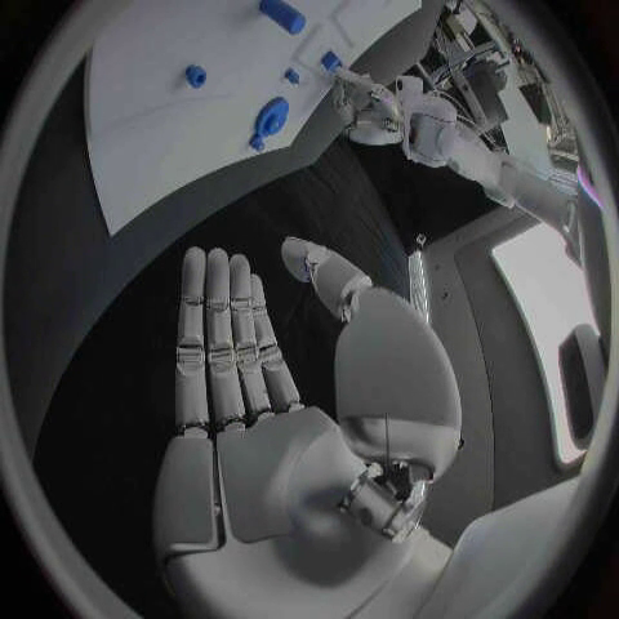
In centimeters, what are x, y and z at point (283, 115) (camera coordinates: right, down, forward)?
(-3.5, -24.5, 20.8)

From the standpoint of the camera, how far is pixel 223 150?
19.9 centimetres

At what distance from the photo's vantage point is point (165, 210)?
202mm

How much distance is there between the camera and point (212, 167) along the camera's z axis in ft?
0.690

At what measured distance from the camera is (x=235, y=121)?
16.7 centimetres

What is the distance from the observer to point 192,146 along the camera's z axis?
5.72 inches

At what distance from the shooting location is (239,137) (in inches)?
7.95

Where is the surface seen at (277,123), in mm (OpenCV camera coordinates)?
(-42, -232, 209)

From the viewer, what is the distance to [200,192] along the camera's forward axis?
25.5cm

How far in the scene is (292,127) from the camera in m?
0.291

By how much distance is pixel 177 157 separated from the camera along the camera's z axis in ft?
0.453

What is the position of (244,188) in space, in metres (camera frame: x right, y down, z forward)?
(-0.159, -0.252, 0.399)
